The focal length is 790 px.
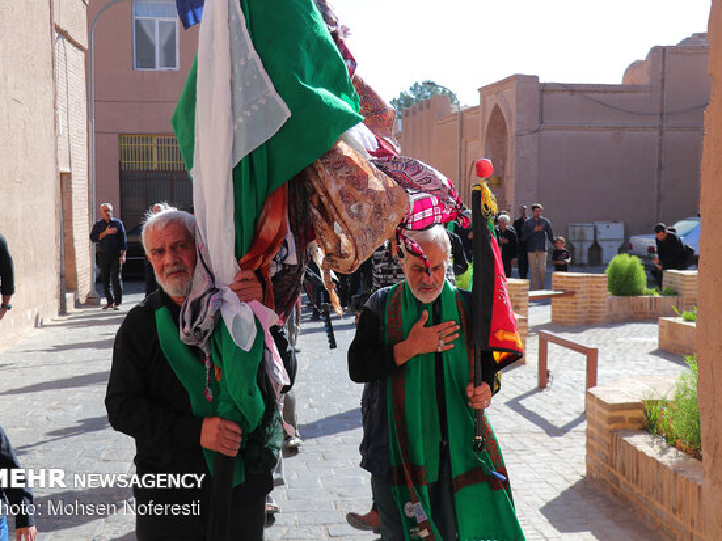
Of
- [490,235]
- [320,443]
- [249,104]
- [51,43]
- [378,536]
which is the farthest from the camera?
[51,43]

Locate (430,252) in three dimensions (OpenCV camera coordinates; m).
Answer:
(0.31, -0.08, 3.58)

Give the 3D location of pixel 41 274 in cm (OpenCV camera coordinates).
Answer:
(-517, 6, 1284)

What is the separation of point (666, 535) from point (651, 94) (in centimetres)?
2521

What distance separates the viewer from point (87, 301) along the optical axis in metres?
15.7

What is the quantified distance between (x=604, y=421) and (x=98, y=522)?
3.27 m

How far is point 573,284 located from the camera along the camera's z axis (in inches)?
514

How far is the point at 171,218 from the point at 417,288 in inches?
49.6

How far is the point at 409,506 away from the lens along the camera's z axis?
340 cm

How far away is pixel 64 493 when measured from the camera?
536cm

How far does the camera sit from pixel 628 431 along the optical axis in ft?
16.9

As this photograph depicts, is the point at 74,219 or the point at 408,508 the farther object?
the point at 74,219

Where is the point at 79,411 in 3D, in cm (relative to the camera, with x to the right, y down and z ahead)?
(-264, 132, 743)

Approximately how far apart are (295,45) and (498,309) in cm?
145

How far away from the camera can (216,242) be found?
7.99 ft

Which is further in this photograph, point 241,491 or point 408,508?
point 408,508

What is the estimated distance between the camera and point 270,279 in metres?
2.59

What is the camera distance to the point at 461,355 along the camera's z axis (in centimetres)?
353

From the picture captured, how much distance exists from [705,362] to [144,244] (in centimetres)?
203

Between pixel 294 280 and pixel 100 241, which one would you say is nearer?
pixel 294 280

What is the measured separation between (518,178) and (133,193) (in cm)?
1256

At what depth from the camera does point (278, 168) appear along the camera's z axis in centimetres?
241

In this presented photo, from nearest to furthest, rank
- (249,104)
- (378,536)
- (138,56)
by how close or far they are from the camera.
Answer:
(249,104), (378,536), (138,56)
